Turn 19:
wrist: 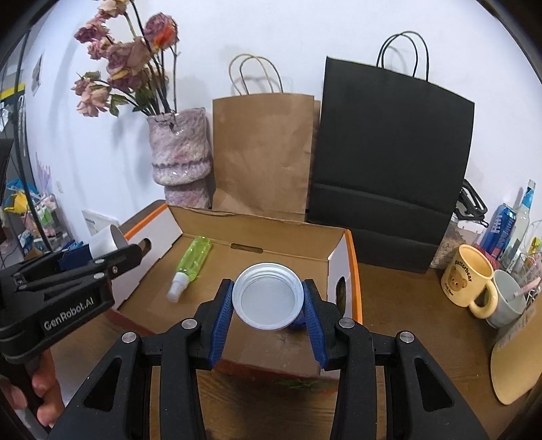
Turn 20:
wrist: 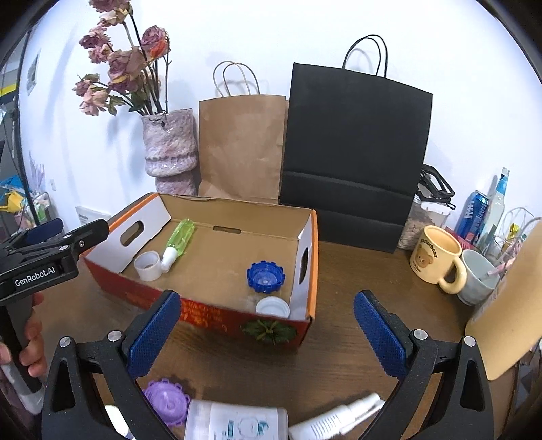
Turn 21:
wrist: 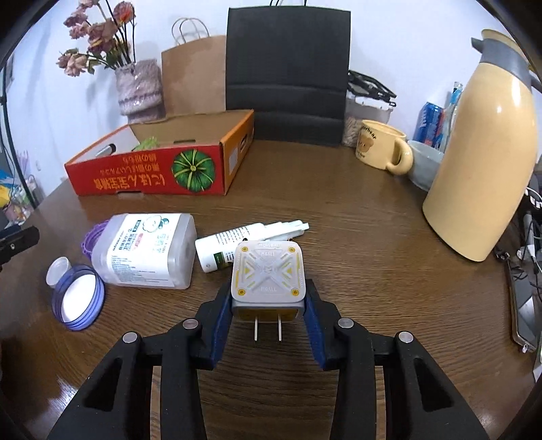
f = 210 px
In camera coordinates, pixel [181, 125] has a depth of 0.389 m.
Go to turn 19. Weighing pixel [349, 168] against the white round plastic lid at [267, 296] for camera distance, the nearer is the white round plastic lid at [267, 296].
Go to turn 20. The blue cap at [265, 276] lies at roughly 0.286 m from the camera.
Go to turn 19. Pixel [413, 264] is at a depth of 0.305 m.
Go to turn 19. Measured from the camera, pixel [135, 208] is 0.625 m away.
